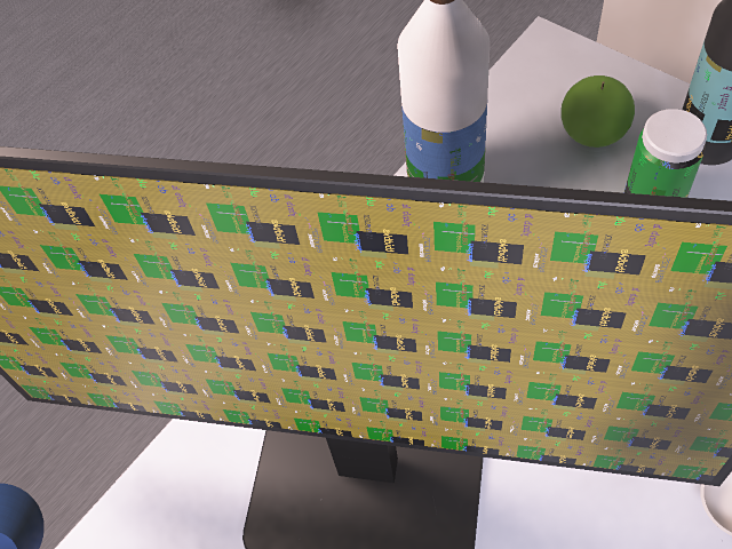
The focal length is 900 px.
estimated depth of the jar at (667, 154) (centimeters)	89.7
farther item, the spot at (666, 101) vs the spot at (256, 466)	spot at (666, 101)
the spot at (647, 94) depth value (centimeters)	110.5
the spot at (634, 132) depth value (centimeters)	107.7
sensor-to-spot at (562, 413) distance (centimeters)	63.7
camera range to the spot at (423, 469) (centimeters)	87.6
